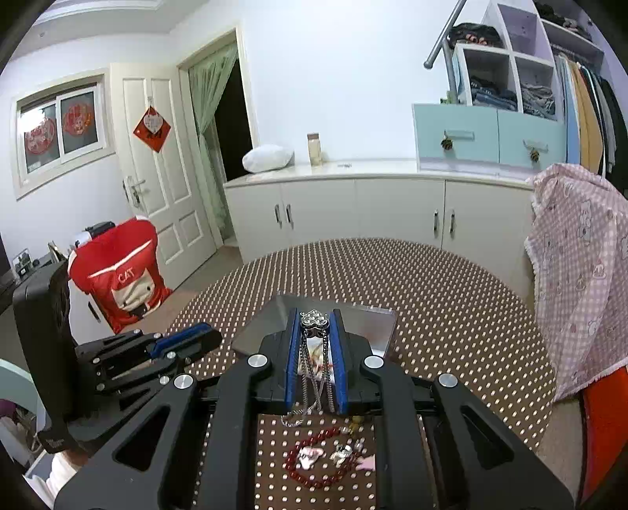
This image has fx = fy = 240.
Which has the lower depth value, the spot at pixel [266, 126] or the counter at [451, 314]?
The counter at [451, 314], it seems.
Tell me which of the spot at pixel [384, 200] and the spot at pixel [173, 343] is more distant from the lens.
the spot at pixel [384, 200]
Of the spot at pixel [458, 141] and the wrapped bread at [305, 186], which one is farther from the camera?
This image doesn't seem to have a wrapped bread in it.
